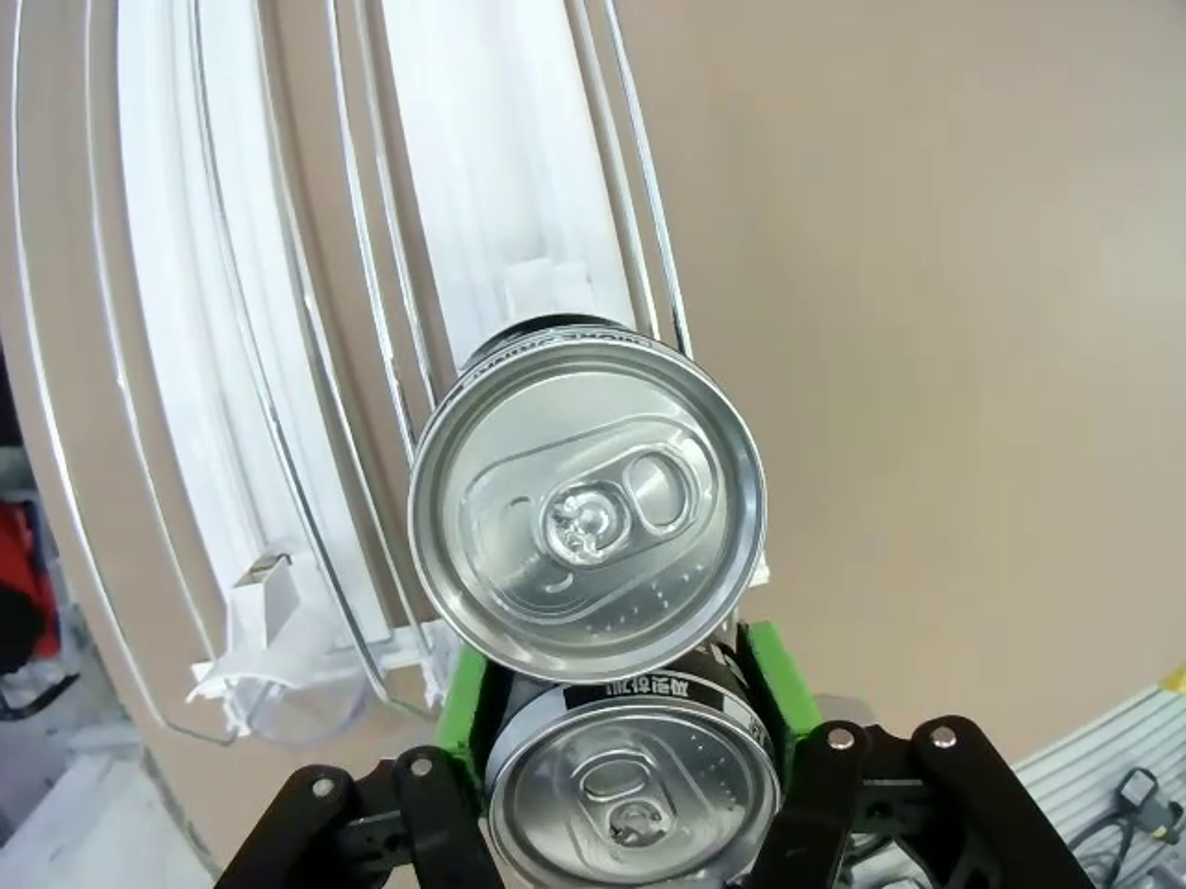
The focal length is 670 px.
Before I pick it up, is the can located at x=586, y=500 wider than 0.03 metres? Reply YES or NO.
YES
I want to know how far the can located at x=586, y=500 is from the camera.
approx. 0.102 metres
